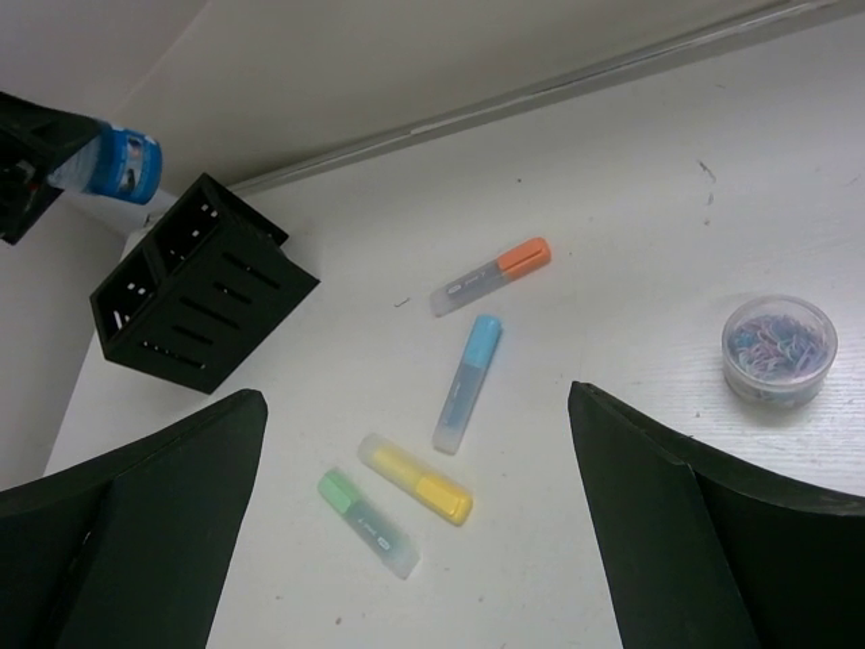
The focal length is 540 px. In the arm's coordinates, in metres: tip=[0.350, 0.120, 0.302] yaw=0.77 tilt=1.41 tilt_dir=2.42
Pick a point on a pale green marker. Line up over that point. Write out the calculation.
Pale green marker: at (368, 521)
Going straight down, the gripper lands at: (621, 530)
Gap right in the picture ≈ -0.208 m
Gap up in the picture ≈ 0.024 m
Picture right, in the arm's axes = (cos(yaw), sin(yaw)) = (cos(0.77), sin(0.77)) = (0.718, 0.696)
Picture up, in the arm's axes = (-sin(yaw), cos(yaw)) = (-0.696, 0.718)
Move = gap right × picture right + gap up × picture up = -0.208 × (0.718, 0.696) + 0.024 × (-0.696, 0.718) = (-0.166, -0.128) m
New position = tip + move = (0.350, 0.120) + (-0.166, -0.128) = (0.184, -0.008) m
Length of the move = √((-0.166)² + (-0.128)²) = 0.210 m
Already lined up (within 0.02 m)? 0.210 ≥ 0.02, so no
